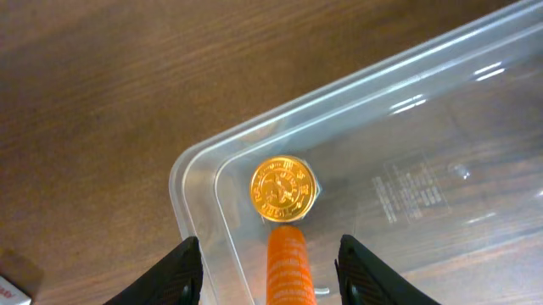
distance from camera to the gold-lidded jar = 161 mm
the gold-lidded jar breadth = 39 mm
